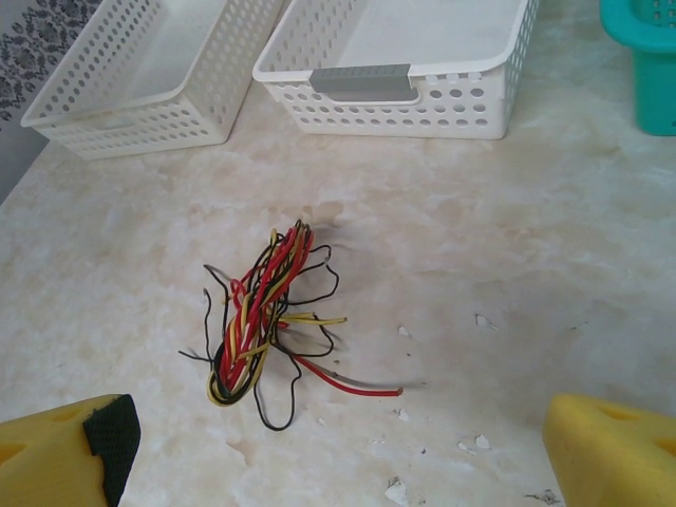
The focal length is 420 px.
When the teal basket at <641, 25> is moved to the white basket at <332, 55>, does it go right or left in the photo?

left

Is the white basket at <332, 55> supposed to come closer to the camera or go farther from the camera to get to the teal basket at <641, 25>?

closer

